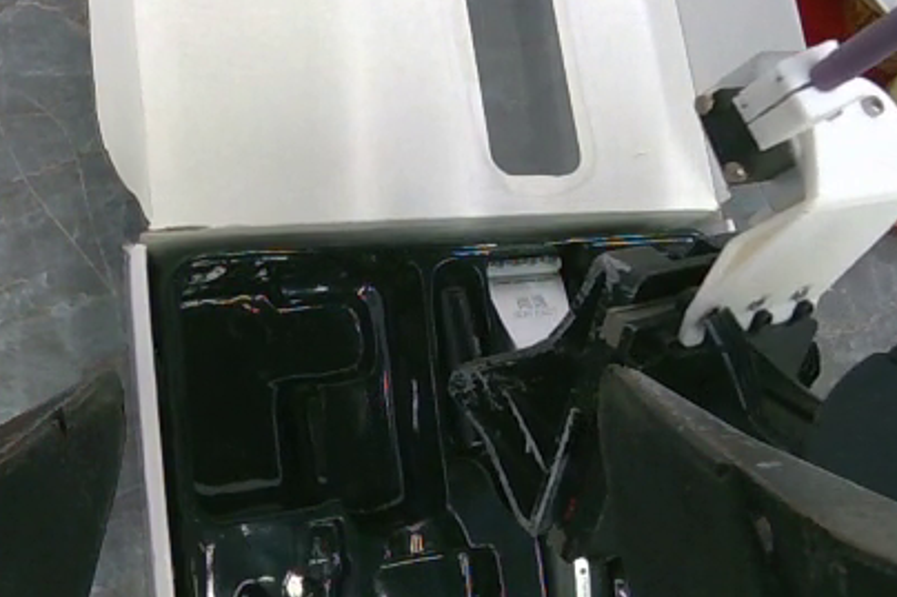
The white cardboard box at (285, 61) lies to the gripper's left.
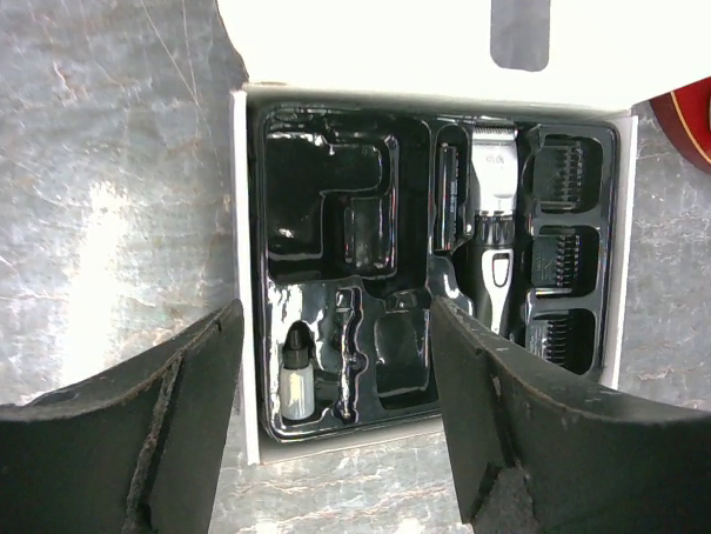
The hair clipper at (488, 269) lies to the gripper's right.
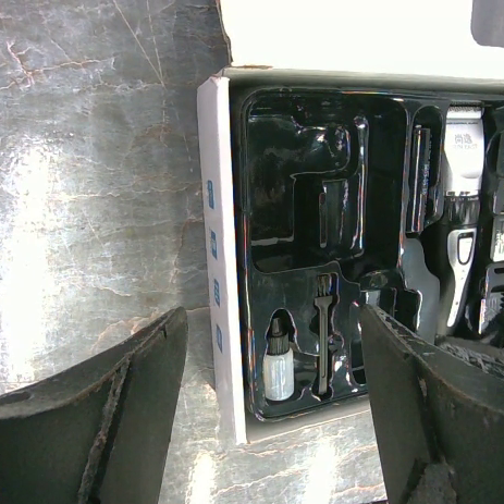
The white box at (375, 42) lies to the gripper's right.
